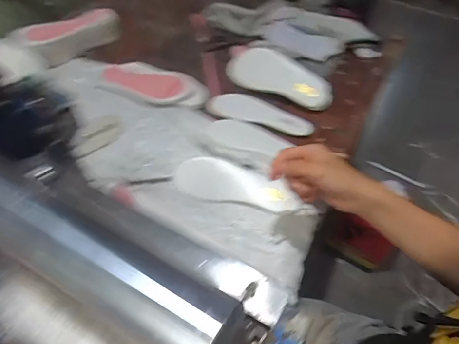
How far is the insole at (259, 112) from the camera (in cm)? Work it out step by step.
Endpoints: (206, 102), (314, 130)
Physical size ≈ 25.0 cm
Size in the image = √((314 − 206)² + (130 − 102)²) = 112 px
Focal length ≈ 340 px
Depth = focal length × physical size ÷ size in the image = 340 × 25.0 ÷ 112 = 75.9 cm
